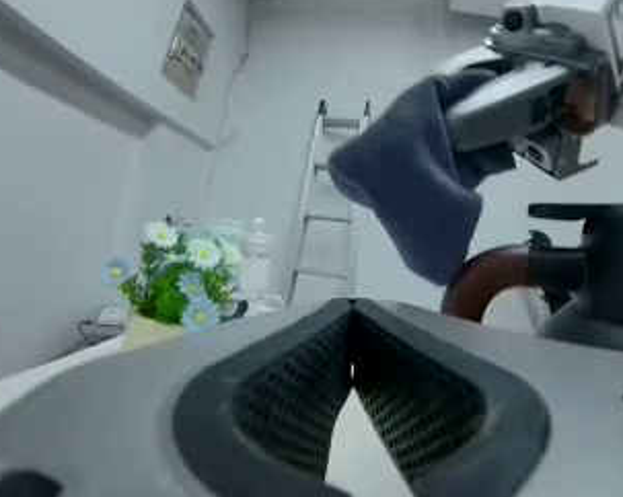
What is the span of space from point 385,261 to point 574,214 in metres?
2.140

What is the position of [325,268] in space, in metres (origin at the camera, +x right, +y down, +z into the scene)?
(0.100, 0.141, 2.271)

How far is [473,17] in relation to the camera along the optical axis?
1996mm

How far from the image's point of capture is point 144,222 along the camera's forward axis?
1833mm

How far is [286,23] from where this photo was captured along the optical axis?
2276 millimetres

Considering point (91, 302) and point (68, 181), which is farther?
point (91, 302)

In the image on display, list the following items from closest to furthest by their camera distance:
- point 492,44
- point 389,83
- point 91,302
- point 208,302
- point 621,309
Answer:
point 621,309 → point 492,44 → point 208,302 → point 91,302 → point 389,83

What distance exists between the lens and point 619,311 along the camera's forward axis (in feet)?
0.327

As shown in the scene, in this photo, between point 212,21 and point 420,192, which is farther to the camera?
point 212,21

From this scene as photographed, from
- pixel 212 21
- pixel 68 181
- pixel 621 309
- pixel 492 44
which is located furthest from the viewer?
pixel 212 21

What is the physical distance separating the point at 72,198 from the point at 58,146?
0.254 meters

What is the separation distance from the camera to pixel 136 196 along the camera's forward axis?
5.642 ft

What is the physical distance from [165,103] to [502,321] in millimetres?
2729

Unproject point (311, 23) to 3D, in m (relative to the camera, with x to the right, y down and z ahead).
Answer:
(-0.044, -1.947, 2.241)

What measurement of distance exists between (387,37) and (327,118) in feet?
3.070

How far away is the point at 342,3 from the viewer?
2183mm

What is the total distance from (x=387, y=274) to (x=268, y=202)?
1014mm

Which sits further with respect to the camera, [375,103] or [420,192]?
[375,103]

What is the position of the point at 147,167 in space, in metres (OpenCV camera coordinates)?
(-0.990, -0.433, 1.726)

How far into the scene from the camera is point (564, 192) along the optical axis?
6.499 ft

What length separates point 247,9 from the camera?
87.94 inches

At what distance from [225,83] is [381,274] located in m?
1.939

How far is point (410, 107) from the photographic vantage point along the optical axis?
0.146 meters
